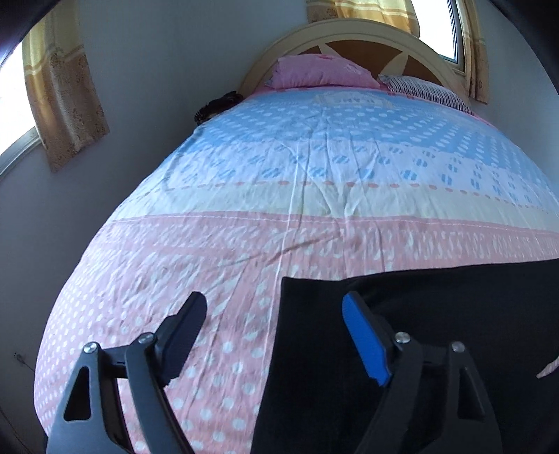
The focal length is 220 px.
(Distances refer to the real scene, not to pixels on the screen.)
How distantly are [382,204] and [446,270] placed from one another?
0.373ft

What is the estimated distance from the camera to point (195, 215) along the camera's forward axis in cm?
26.1

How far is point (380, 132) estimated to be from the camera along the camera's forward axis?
397mm

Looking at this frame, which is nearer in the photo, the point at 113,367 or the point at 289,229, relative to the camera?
the point at 113,367

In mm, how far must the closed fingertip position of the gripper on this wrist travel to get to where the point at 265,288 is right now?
48

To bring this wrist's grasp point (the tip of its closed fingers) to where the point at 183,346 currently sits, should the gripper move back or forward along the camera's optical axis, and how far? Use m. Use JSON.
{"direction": "back", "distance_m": 0.053}

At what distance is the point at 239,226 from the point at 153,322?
0.446ft

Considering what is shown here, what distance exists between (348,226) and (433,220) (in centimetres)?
11.2

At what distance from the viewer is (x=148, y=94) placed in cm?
101.4

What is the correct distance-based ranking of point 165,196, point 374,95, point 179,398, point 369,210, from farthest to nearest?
point 374,95 > point 165,196 > point 369,210 > point 179,398

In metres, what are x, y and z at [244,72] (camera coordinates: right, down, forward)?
(-0.224, -1.288, 1.270)

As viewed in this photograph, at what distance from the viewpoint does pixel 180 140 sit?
1446mm

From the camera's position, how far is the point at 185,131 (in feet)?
4.916

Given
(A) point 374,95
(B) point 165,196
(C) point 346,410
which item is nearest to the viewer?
(C) point 346,410

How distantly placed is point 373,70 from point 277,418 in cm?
175.8

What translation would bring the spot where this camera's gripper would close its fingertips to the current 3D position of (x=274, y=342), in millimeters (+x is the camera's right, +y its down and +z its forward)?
(1, 34, 1)

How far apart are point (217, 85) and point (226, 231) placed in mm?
1731

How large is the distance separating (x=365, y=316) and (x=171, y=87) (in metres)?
1.873

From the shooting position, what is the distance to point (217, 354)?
14.0 cm

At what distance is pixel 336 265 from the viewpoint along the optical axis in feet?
0.605

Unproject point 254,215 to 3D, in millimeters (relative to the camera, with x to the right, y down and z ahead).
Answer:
(-22, -27, 245)

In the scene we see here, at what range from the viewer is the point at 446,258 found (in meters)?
0.166

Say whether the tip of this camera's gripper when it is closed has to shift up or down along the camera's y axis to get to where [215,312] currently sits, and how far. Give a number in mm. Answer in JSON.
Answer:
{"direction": "down", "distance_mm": 26}

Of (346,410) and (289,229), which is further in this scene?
(289,229)

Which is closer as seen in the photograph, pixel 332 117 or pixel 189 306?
pixel 189 306

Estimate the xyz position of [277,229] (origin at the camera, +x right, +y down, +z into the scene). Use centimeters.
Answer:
(0.4, -1.0, 22.4)

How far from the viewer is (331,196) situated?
0.252 meters
